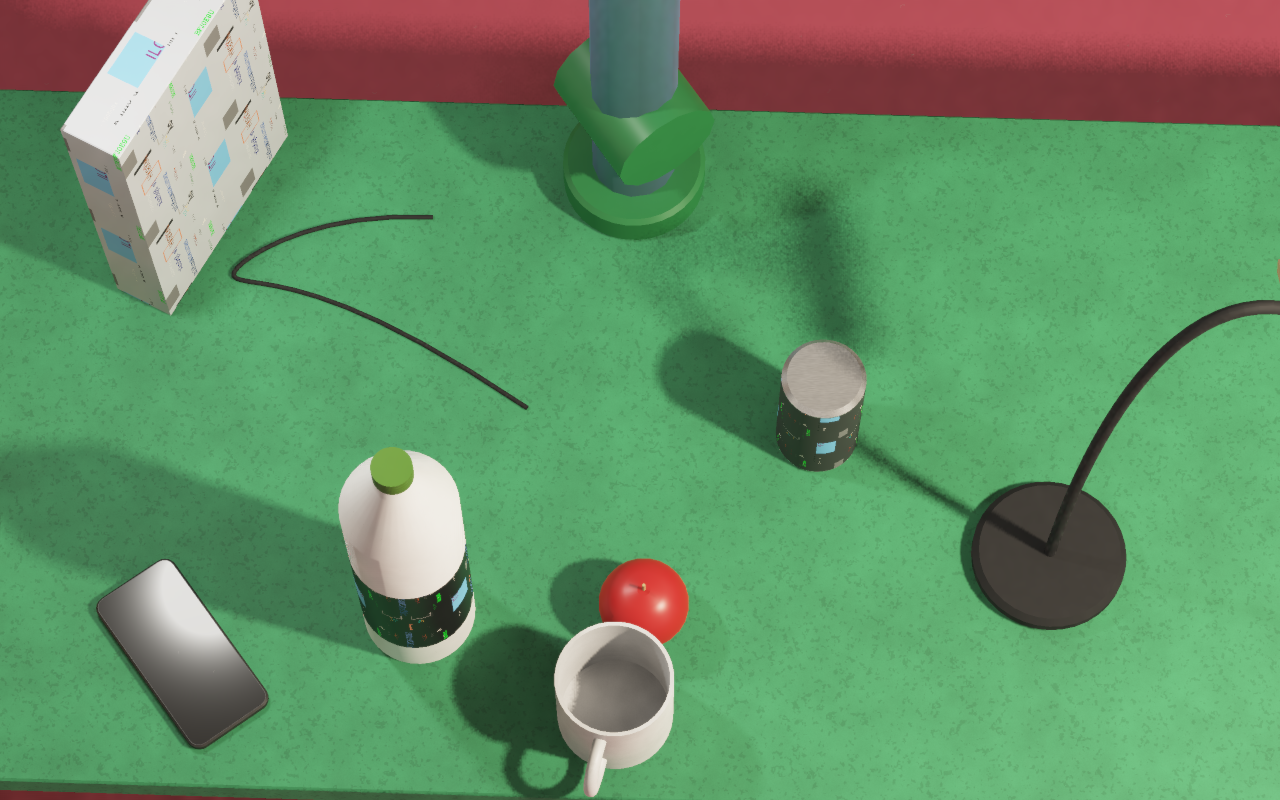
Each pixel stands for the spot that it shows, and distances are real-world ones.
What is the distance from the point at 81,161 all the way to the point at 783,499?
2.016 feet

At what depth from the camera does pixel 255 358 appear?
2.64 meters

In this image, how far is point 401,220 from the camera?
105.66 inches

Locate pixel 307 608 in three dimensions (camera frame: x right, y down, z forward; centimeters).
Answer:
(-26.3, 16.5, 255.3)

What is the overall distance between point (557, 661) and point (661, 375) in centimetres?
29.7

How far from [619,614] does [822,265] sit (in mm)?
367

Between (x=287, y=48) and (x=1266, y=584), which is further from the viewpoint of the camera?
(x=287, y=48)

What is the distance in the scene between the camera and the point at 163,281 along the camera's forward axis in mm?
2597

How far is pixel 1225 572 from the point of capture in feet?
8.41

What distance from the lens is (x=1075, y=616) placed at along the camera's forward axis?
2.53m

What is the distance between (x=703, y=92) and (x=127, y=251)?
108.0cm

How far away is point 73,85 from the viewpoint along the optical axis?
351.3 centimetres

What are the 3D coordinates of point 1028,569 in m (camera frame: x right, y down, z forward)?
(0.306, 0.133, 2.546)

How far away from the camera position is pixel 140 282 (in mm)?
2615

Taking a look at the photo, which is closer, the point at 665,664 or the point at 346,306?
the point at 665,664

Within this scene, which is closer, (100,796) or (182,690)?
(182,690)

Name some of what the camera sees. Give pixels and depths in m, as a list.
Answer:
- box (175,139): 2.477 m
- can (820,405): 2.488 m

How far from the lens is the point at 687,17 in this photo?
3545mm
